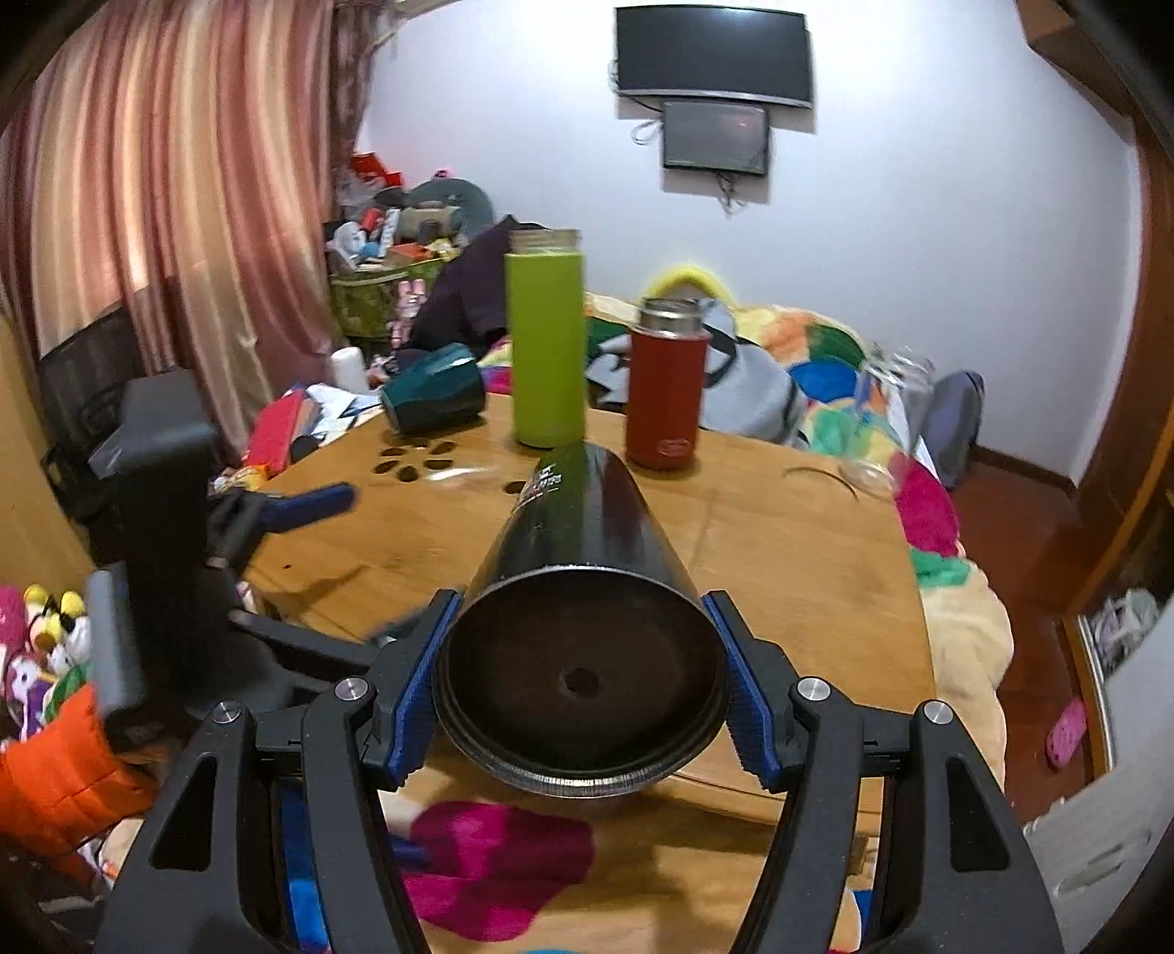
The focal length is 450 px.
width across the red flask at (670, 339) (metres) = 0.055
